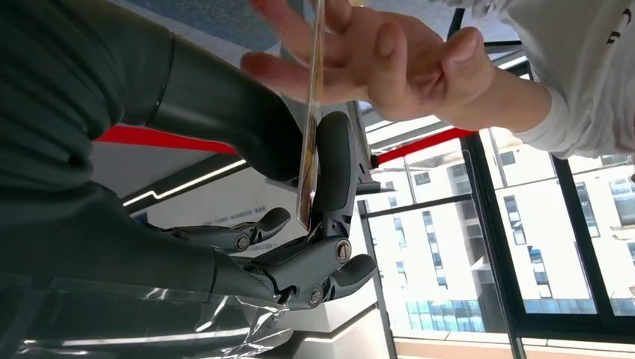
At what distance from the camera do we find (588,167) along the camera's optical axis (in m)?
2.886

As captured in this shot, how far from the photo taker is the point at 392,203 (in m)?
3.994

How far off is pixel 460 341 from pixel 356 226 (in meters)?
1.661

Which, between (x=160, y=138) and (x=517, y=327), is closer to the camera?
(x=160, y=138)

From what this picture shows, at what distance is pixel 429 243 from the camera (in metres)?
3.697

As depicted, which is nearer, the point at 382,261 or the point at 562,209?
the point at 562,209

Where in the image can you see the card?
[308, 119]

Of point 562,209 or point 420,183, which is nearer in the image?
point 562,209

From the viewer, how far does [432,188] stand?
145.94 inches

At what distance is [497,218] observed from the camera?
3.166 m

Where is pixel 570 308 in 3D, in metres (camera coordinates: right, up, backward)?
(2.245, -1.106, -2.822)

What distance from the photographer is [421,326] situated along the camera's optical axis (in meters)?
3.719

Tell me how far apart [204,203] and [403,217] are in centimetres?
251.3

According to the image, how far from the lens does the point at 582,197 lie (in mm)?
2877

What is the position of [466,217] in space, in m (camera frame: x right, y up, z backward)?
(1.619, -0.363, -3.474)

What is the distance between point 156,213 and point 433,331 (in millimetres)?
4066

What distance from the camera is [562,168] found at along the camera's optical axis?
295.6 cm

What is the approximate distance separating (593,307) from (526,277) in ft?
1.697
